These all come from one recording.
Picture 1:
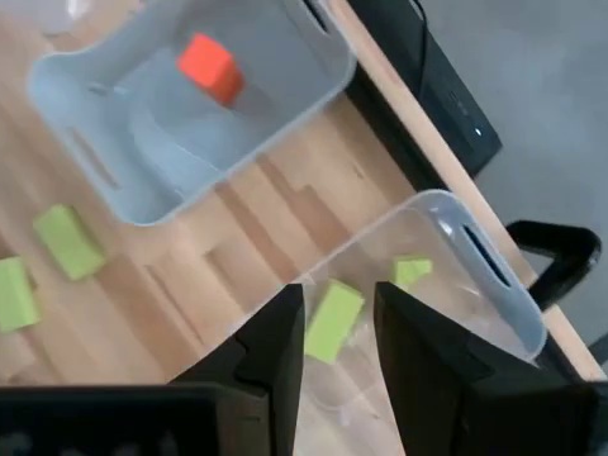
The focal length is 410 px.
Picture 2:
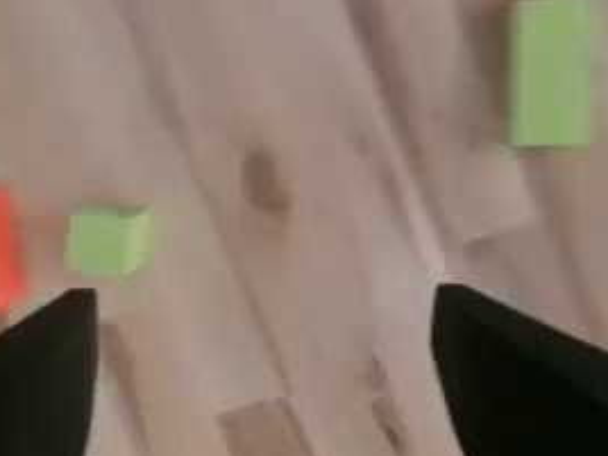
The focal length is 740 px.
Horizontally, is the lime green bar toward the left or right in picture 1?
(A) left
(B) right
(A) left
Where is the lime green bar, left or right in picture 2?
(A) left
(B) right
(A) left
